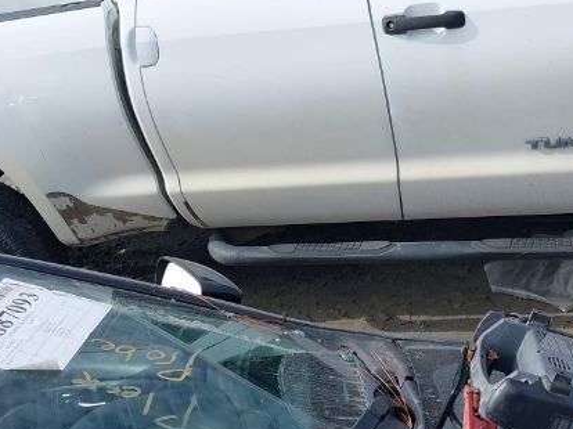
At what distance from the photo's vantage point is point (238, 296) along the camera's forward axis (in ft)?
7.70

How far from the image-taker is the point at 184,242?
15.6 ft

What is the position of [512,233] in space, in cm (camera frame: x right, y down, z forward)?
(93, 8, 386)

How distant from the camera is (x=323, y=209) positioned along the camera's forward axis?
355 cm

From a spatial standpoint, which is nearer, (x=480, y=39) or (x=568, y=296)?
(x=480, y=39)

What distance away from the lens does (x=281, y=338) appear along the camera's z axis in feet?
7.05

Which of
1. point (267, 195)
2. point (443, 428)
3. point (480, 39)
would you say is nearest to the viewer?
point (443, 428)

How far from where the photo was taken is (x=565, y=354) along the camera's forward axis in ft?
5.57

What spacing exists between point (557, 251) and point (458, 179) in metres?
0.42

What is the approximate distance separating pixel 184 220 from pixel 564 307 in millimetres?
1529

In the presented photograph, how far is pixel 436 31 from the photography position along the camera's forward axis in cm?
307

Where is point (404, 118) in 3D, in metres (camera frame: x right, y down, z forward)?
(0.41, -0.33, 3.22)

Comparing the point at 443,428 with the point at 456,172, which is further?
the point at 456,172

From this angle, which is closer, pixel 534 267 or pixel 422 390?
pixel 422 390

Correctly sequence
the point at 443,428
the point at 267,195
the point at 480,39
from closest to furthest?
the point at 443,428, the point at 480,39, the point at 267,195

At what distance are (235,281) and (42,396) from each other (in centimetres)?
269

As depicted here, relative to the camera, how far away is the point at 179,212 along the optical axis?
3.76m

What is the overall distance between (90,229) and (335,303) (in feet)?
3.48

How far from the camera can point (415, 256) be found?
3.40m

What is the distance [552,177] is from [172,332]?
5.39ft

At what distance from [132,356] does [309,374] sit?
0.36m

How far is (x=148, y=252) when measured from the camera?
4829mm

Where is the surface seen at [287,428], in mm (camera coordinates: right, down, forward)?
(4, 389, 1776)
